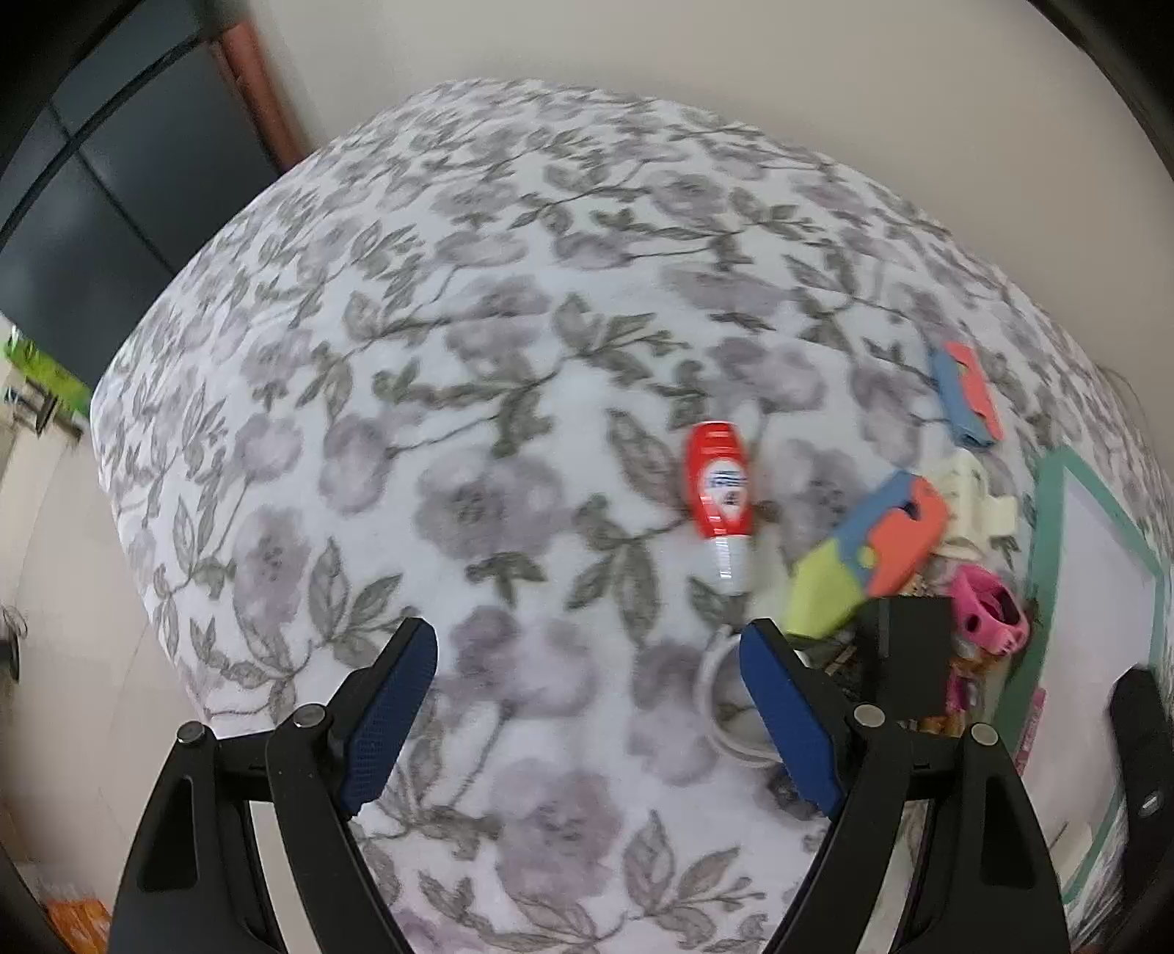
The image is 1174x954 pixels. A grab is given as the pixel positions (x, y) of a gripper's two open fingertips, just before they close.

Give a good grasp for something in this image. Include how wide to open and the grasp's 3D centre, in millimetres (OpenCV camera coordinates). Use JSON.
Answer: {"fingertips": [[664, 513], [768, 511]], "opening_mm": 49, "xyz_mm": [59, 3, 195]}

